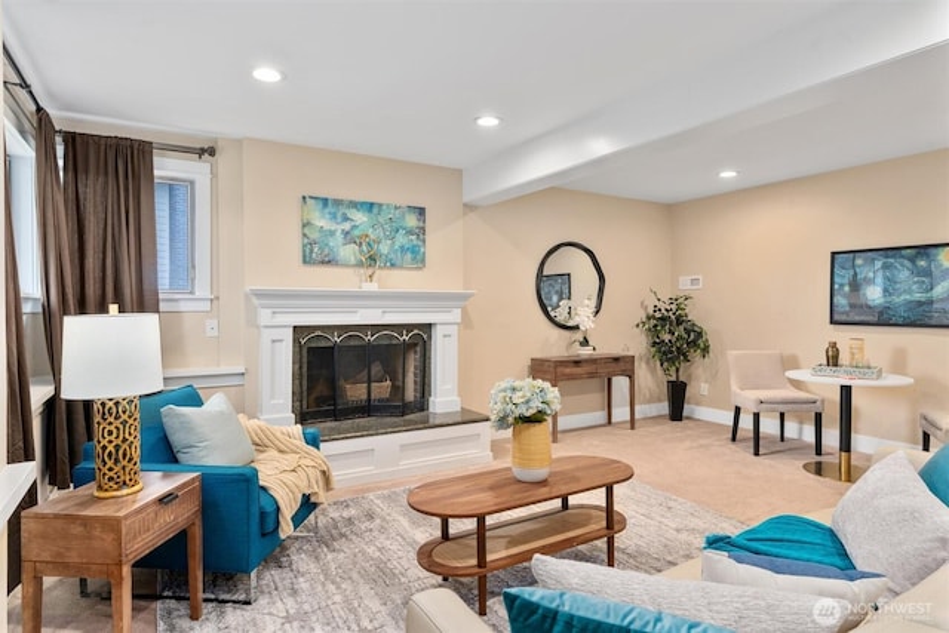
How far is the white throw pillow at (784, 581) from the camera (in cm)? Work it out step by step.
Endpoints: (701, 563), (890, 593)
Real size: about 40.2 cm
Size in pixels = sqrt((890 - 701)^2 + (593 - 563)^2) = 191 px
Focal length: about 550 px
Distance = focal length * real size / size in pixels = 550 * 40.2 / 191 = 115.8 cm
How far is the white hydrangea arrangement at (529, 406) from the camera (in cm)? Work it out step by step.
Endpoints: (489, 404), (560, 404)
Real size: about 32.9 cm
Size in pixels = 560 - 489 = 71 px
Distance = focal length * real size / size in pixels = 550 * 32.9 / 71 = 254.9 cm
